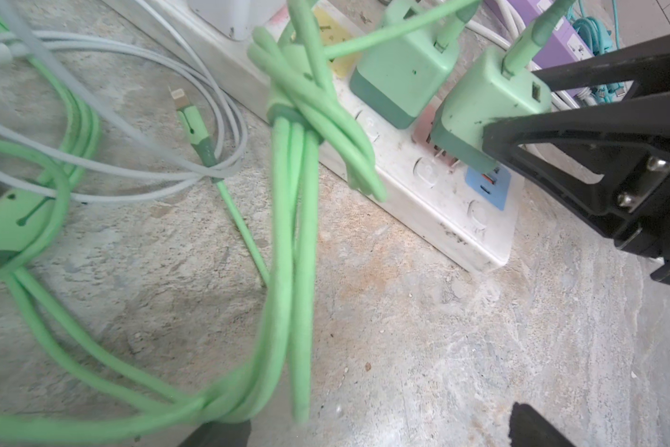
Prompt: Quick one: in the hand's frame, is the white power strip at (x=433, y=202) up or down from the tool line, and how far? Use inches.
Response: 0.8 inches up

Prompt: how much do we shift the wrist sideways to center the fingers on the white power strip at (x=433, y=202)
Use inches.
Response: 1.3 inches right

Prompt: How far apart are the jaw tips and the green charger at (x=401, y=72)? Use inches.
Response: about 5.5 inches

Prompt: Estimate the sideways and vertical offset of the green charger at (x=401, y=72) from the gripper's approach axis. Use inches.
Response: 0.5 inches right / 3.3 inches up

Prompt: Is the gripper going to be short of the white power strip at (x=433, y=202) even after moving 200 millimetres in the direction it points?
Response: nope

